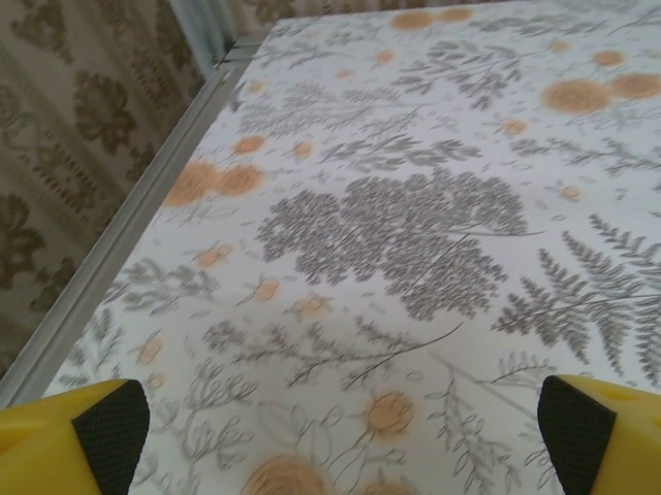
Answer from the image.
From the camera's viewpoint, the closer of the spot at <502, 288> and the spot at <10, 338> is the spot at <502, 288>.
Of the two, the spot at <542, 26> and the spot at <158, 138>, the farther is the spot at <158, 138>.
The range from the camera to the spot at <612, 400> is 75 mm.
